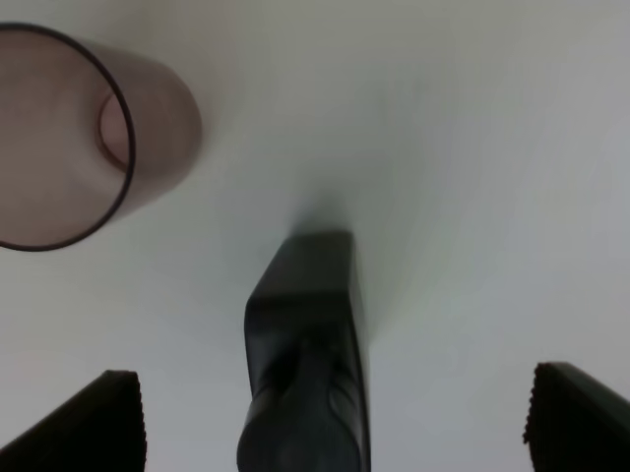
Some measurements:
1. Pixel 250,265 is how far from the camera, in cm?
28.5 cm
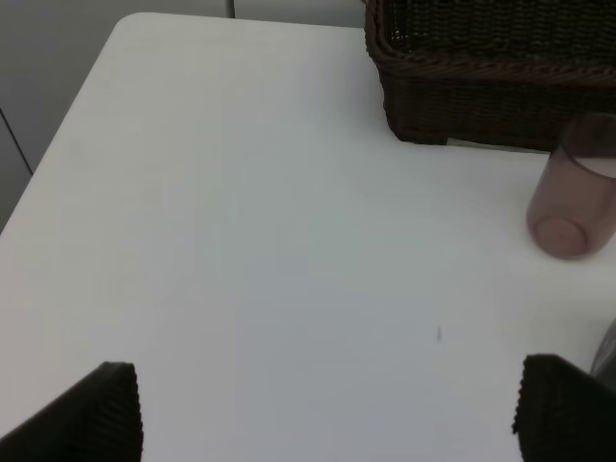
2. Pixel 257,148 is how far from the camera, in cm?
52.9 cm
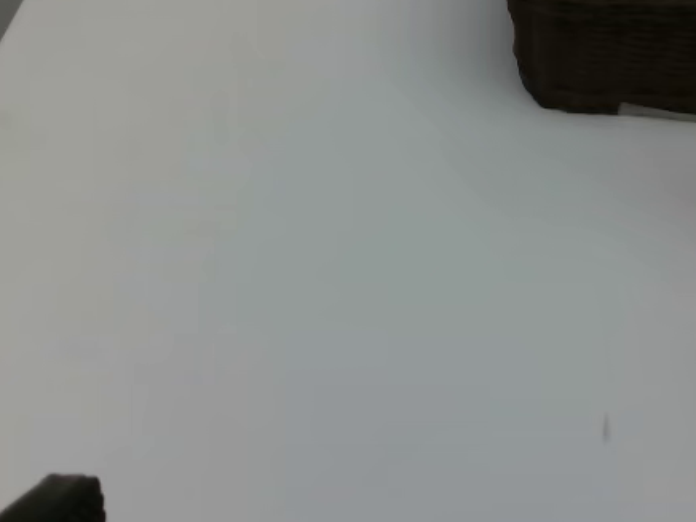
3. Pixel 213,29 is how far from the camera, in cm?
57.9 cm
